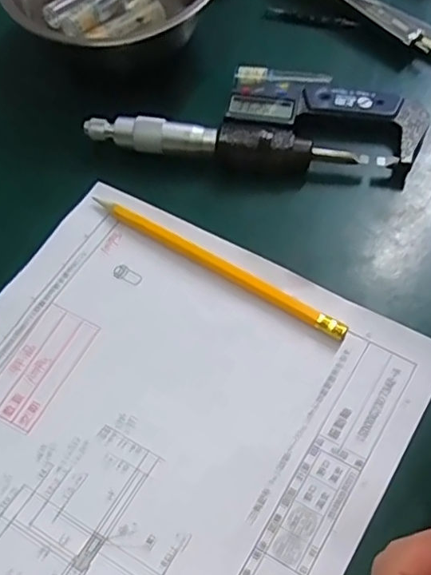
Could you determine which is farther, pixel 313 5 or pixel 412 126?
pixel 313 5

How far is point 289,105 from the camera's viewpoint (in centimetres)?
33.3

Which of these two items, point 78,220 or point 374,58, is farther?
point 374,58

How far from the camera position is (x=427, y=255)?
29.9 centimetres

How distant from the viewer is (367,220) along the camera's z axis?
1.030 ft

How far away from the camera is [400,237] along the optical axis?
305 millimetres

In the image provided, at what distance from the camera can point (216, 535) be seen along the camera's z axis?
0.794 ft

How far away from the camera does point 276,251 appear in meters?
0.304

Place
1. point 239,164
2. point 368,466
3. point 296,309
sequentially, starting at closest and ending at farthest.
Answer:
point 368,466 → point 296,309 → point 239,164

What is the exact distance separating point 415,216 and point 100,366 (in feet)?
0.586

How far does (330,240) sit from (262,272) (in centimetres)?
4.0

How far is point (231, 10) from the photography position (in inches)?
15.52

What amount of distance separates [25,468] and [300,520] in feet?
0.408

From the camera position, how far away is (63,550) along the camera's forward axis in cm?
24.3

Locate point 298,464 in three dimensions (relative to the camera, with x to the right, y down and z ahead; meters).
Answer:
(0.037, 0.078, 0.252)

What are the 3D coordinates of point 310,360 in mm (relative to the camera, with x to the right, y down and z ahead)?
(45, 35, 278)

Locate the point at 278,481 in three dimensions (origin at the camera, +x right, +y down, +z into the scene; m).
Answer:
(0.028, 0.085, 0.250)

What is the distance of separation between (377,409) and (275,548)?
0.252 ft

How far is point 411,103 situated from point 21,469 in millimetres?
280

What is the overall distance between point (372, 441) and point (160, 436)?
0.095m

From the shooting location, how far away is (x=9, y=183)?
572mm

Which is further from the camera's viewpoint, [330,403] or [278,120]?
[278,120]

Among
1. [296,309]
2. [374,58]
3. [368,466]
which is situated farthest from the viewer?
[374,58]
